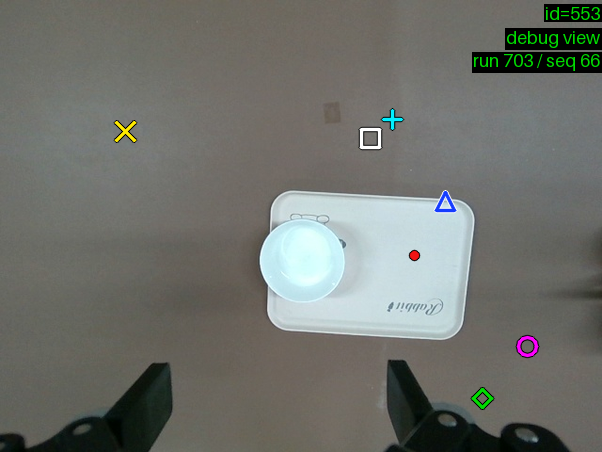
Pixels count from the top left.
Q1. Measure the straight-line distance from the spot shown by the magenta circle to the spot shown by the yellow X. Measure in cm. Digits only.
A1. 70.9

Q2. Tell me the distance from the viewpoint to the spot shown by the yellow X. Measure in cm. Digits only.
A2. 55.1

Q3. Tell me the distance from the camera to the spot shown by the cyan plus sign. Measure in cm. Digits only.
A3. 53.4

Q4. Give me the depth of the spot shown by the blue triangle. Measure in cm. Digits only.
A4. 54.5

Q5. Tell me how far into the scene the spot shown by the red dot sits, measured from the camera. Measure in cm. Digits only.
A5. 55.9

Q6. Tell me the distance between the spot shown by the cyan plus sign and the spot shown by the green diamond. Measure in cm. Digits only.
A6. 46.7

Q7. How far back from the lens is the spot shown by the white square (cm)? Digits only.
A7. 53.9

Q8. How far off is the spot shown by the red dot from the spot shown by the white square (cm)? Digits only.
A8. 18.7

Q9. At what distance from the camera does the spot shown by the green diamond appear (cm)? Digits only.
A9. 58.6

